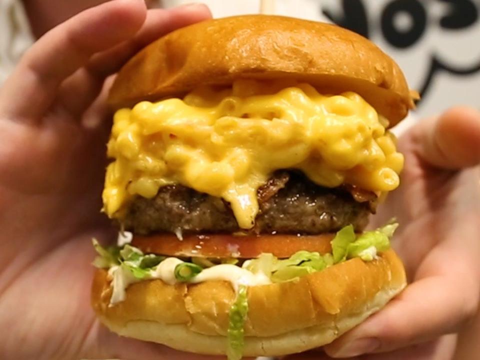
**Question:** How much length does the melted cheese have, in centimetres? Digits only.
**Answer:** 9.6

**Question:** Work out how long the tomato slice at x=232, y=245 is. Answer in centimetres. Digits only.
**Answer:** 6.7

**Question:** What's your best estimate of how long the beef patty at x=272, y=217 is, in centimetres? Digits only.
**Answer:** 8.6

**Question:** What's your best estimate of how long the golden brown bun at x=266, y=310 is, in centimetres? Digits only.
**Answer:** 9.9

